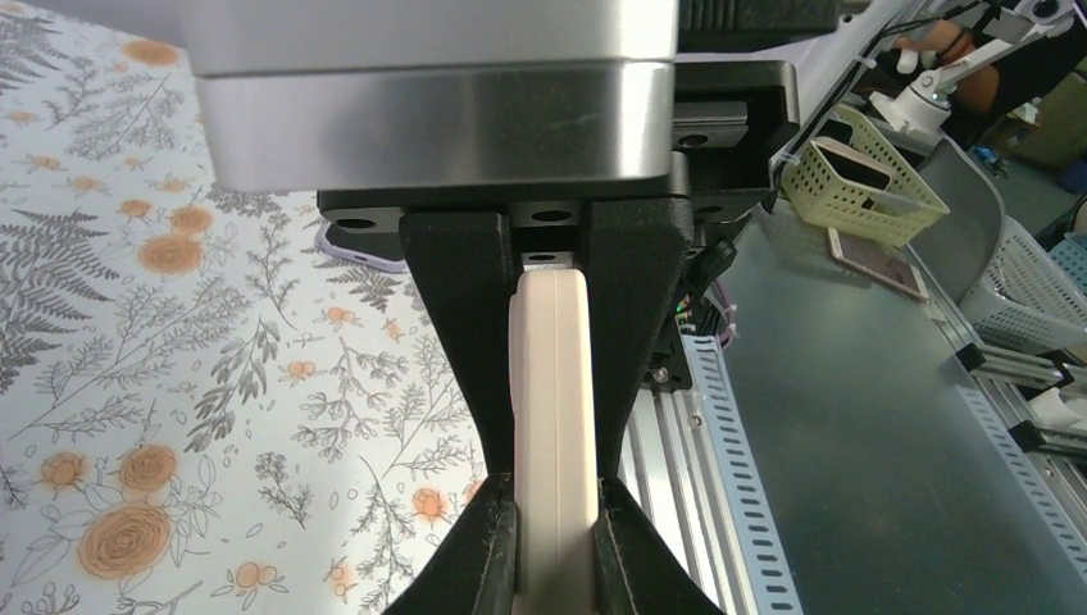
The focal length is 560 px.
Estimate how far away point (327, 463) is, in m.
0.36
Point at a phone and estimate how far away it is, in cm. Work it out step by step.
Position in the image: (858, 253)
Edge pixels: (829, 238), (923, 283)
Size in the image = √((923 − 829)² + (283 − 238)²) = 104 px
Physical size ≈ 15.5 cm
Distance = focal length × physical size / size in the image = 560 × 15.5 / 104 = 83.5 cm
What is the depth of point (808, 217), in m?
0.80
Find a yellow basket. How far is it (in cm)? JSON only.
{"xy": [828, 199], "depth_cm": 77.5}
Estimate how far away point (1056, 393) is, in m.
0.69
